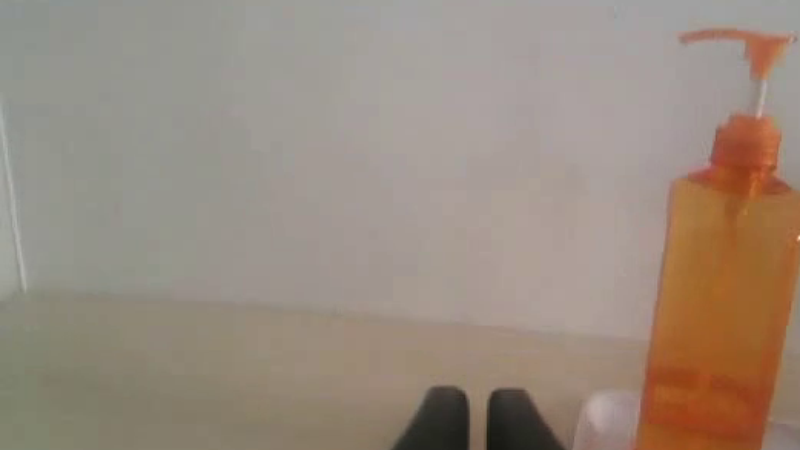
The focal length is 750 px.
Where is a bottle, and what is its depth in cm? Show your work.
Location: (739, 220)
Endpoints: (662, 267), (794, 282)
Size in pixels = √((794 - 662)² + (282 - 267)²) = 133 px
Physical size ≈ 6.9 cm
Depth = focal length · physical size / size in pixels = 750 · 6.9 / 133 = 38.9 cm
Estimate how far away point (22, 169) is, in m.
0.656
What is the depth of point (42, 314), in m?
0.668
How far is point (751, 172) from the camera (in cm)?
38.2
